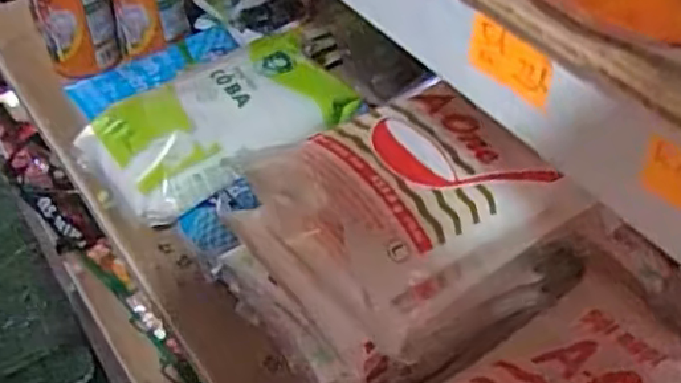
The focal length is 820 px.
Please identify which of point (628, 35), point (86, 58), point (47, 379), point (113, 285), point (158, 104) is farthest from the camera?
point (47, 379)

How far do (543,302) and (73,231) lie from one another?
80.4 cm

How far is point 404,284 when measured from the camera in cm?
43.2

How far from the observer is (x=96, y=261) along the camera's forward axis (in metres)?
1.159

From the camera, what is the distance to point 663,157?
0.148 metres

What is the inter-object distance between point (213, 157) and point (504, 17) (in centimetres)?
48.6

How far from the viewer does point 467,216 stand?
0.461m

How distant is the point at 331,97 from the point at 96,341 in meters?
1.064

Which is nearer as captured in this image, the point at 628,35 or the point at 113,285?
the point at 628,35

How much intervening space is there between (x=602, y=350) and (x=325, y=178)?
19.5 centimetres

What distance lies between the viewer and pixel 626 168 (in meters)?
0.156

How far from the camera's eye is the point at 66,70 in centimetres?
81.5

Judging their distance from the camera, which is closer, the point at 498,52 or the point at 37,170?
the point at 498,52

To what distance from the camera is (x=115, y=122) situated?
65.8cm

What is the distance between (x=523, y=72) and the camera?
0.170 m

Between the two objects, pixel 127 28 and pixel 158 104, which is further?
pixel 127 28

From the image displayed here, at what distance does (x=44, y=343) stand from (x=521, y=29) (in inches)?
63.42

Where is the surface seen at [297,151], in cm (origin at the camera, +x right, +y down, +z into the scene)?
(-2.5, -2.3, 47.6)

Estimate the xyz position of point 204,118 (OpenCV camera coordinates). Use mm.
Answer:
(-112, -60, 670)

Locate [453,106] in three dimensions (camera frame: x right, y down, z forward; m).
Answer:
(0.068, -0.051, 0.507)

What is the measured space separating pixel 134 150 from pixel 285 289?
0.703ft

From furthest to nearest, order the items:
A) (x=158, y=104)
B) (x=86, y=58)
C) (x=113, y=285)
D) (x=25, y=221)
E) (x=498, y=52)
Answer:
(x=25, y=221), (x=113, y=285), (x=86, y=58), (x=158, y=104), (x=498, y=52)

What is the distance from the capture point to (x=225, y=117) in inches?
26.29
